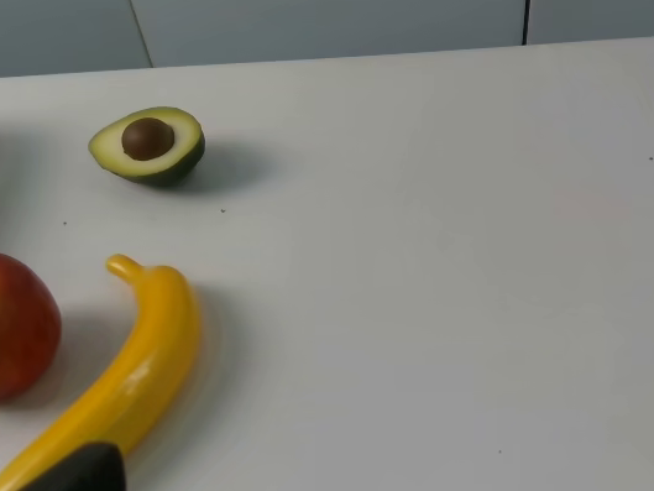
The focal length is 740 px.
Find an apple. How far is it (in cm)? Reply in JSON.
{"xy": [25, 328], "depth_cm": 41.3}
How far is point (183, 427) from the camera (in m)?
0.424
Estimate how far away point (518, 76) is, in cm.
62.7
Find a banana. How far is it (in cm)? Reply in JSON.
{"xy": [136, 365], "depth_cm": 41.2}
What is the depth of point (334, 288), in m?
0.485
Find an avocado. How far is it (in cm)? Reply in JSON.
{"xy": [148, 144], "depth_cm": 52.5}
